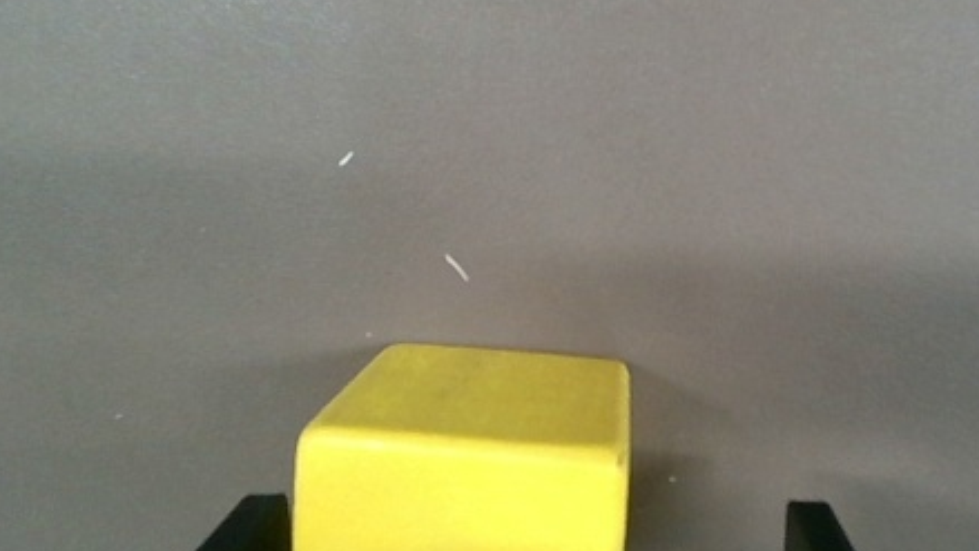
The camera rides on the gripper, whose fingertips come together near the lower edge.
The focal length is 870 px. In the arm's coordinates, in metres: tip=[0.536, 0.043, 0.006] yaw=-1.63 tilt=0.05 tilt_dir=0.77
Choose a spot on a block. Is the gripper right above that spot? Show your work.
Block: at (467, 529)
Going straight down, the gripper lands at: (546, 525)
Error right in the picture ≈ -0.008 m
Error up in the picture ≈ 0.017 m
Picture right, in the arm's axes = (cos(yaw), sin(yaw)) = (cos(-1.63), sin(-1.63)) = (-0.059, -0.998)
Picture up, in the arm's axes = (-sin(yaw), cos(yaw)) = (0.998, -0.059)
Move = error right · picture right + error up · picture up = -0.008 · (-0.059, -0.998) + 0.017 · (0.998, -0.059) = (0.017, 0.007) m
New position = tip + move = (0.536, 0.043) + (0.017, 0.007) = (0.553, 0.050) m
Length of the move = √(0.017² + 0.007²) = 0.018 m
Lined up (within 0.02 m)? 0.018 < 0.02, so yes
